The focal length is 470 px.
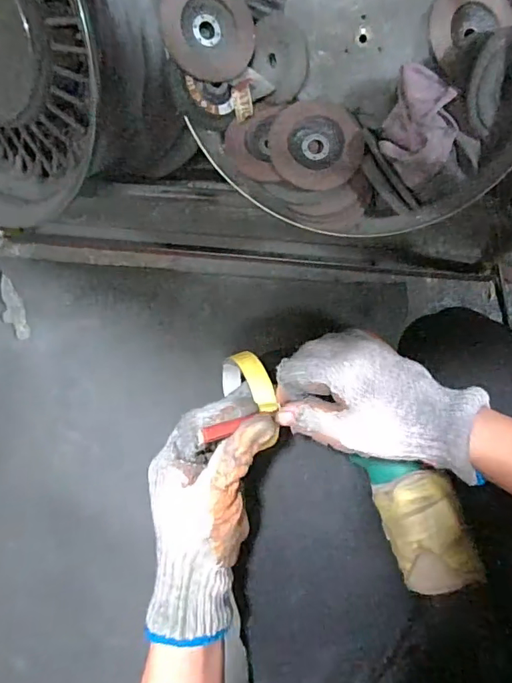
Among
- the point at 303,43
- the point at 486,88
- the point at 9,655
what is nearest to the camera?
the point at 486,88

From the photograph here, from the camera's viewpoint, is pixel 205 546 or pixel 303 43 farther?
pixel 303 43

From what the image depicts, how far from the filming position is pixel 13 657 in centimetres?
78.9

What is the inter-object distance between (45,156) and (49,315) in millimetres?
314

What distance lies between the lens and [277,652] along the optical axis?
41.6 cm

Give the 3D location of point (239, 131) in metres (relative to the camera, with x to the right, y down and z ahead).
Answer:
(-0.017, -0.221, 0.483)

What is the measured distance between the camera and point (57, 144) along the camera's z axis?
54.0 centimetres

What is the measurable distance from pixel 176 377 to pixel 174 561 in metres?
0.408

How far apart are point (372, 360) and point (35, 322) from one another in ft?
2.138

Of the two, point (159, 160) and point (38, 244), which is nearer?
point (159, 160)

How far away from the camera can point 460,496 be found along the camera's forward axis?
0.405 metres

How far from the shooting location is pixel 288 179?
0.467 m

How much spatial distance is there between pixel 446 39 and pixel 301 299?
0.412m

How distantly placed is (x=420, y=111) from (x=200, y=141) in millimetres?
224

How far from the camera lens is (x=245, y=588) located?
0.447 metres

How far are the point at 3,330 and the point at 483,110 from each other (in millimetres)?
780

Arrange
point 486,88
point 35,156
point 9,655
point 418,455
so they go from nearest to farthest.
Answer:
point 418,455, point 486,88, point 35,156, point 9,655

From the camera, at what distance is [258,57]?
466 millimetres

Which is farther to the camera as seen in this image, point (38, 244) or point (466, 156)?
point (38, 244)

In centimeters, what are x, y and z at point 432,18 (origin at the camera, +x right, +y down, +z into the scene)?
(16.4, -30.1, 39.9)

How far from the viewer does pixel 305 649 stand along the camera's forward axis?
40.3 centimetres

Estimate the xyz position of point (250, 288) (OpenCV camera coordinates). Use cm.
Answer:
(-0.6, -8.6, 75.2)

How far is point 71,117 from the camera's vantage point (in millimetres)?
510
